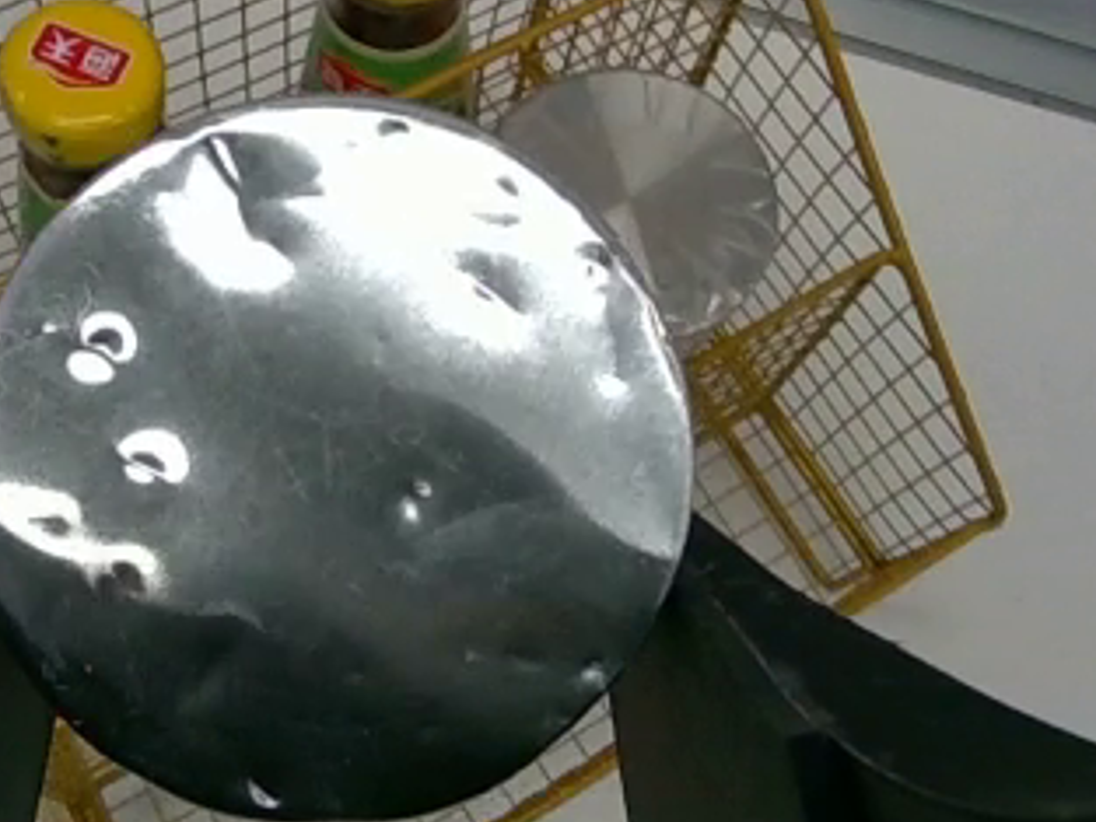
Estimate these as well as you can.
To grasp the silver lid, what opening width is needed, in m?
Answer: Measured across, the silver lid comes to 0.057 m.
Range to the silver lid, in m?
Answer: The distance from the camera to the silver lid is 0.107 m.
